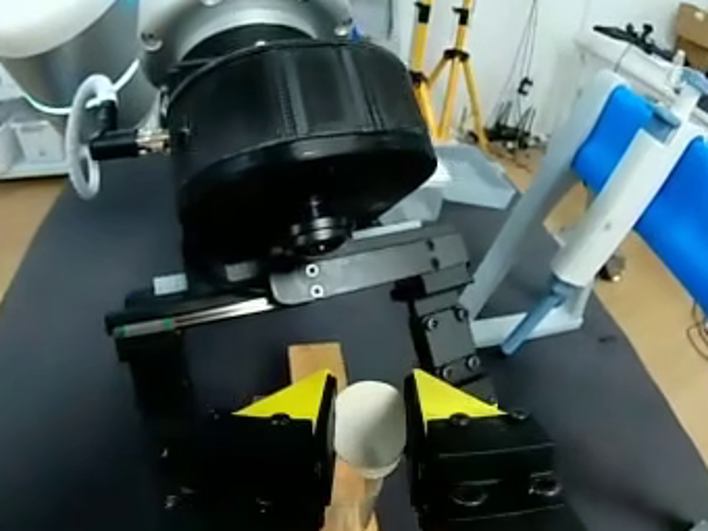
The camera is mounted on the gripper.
### which is deeper point [427, 3] or point [629, 479]
point [427, 3]

### Give me the depth of point [346, 21]. I need it in metres. Just the number.
0.17

### please estimate depth for point [452, 128]
I need it in metres. Just the number.
2.40

### For this image, is point [675, 246] less than 0.3 m away from the camera? Return a boolean.
true

### Which one is less deep in the scene, point [13, 244] or point [440, 34]?
point [13, 244]

### Give an estimate of the distance between point [629, 479] and point [440, 34]. I need it in metres. Just the number.
2.27

### If you stretched a string from point [13, 244] straight to point [452, 128], how long would it be in metres? Just the number.
2.36

